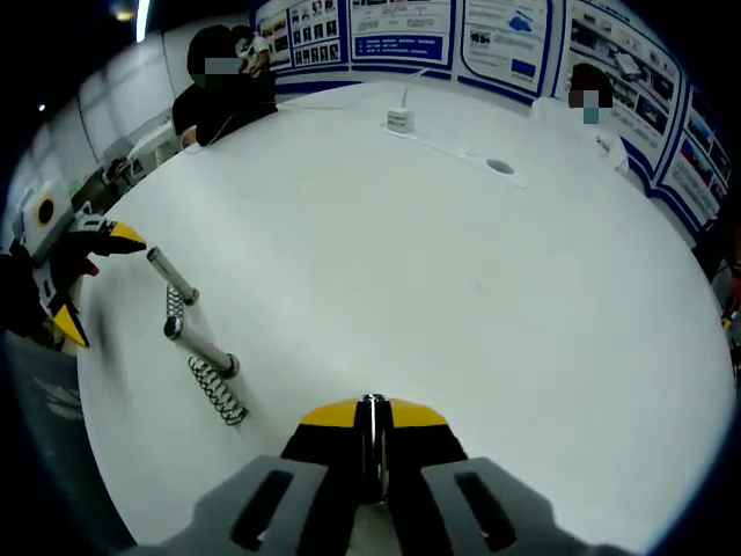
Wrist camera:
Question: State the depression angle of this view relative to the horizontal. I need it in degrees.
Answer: 53 degrees

